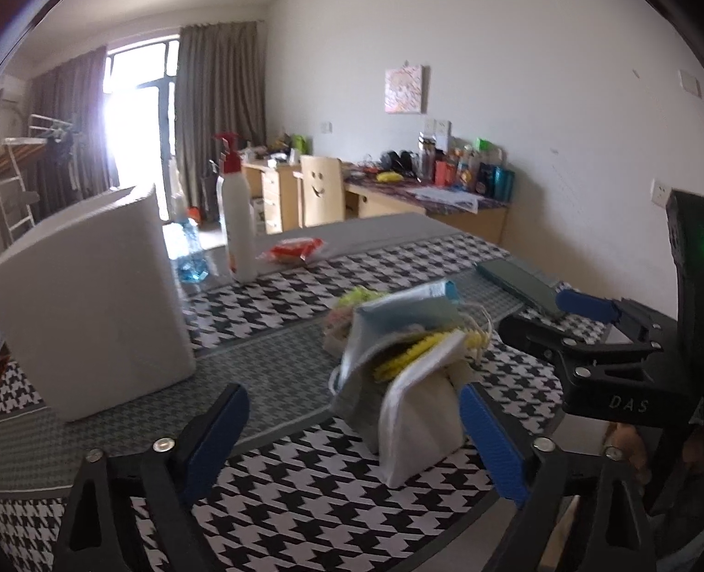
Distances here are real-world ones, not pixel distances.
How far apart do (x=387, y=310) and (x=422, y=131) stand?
1449 millimetres

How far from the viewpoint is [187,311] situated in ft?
0.985

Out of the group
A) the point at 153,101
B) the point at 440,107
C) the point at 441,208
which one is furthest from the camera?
the point at 153,101

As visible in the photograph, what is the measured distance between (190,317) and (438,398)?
0.275 meters

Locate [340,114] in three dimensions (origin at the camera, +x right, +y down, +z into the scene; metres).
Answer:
(-0.089, -1.307, 1.872)

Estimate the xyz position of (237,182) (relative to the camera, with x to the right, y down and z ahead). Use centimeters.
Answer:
(-13.6, -12.5, 30.5)

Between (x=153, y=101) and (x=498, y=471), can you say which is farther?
(x=153, y=101)

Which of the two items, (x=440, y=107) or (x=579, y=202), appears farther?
(x=440, y=107)

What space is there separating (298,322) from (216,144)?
11.834 feet

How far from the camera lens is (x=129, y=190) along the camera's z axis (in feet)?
0.748

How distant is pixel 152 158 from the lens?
2.650 metres

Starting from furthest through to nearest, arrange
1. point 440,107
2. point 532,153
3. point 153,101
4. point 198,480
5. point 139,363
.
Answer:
point 153,101, point 440,107, point 532,153, point 139,363, point 198,480

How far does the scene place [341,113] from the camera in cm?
186.5

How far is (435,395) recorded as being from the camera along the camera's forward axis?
19.1cm

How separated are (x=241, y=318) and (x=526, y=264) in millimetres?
488

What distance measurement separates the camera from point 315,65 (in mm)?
1930

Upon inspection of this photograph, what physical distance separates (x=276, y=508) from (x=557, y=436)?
0.219m

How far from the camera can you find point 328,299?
1.093ft

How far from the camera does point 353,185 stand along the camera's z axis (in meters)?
1.033

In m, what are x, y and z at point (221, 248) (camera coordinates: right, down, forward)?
(-0.233, -0.071, 0.469)

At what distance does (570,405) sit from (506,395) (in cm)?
14.6

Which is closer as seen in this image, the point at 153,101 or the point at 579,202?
the point at 579,202

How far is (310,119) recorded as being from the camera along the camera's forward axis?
7.352 feet
